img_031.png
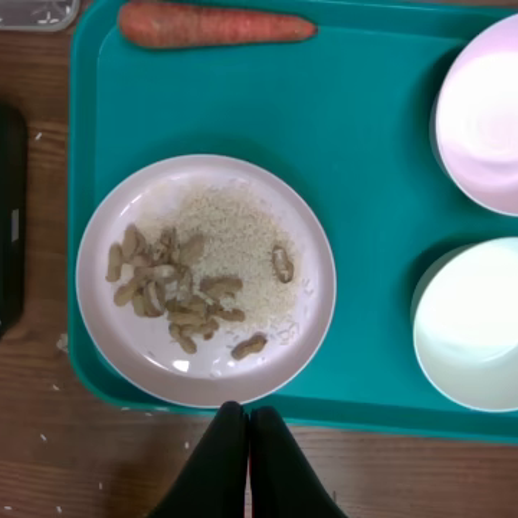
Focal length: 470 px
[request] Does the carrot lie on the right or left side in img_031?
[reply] Left.
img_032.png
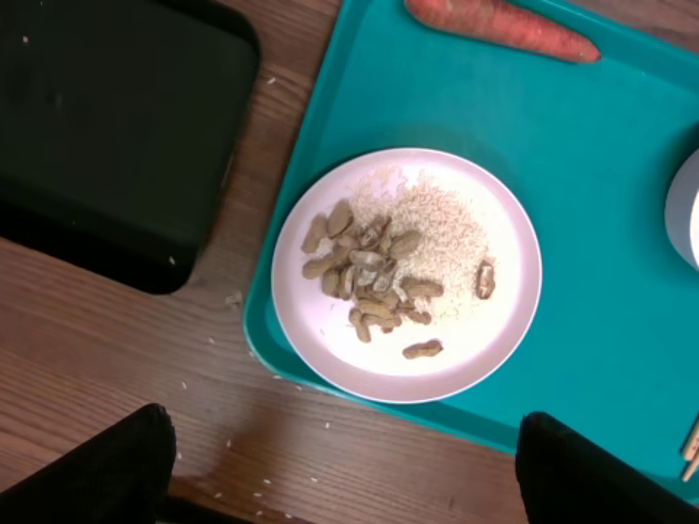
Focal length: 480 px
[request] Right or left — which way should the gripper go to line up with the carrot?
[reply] Right.
